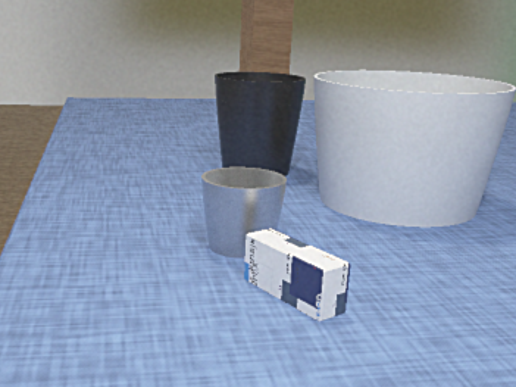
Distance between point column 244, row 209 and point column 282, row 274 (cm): 6cm
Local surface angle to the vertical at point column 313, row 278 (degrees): 0°
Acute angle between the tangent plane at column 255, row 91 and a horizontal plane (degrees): 85°
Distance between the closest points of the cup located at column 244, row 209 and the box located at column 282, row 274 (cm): 2cm
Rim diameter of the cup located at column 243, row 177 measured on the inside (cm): 5cm
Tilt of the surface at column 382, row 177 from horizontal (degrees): 82°
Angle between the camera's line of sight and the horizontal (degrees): 16°
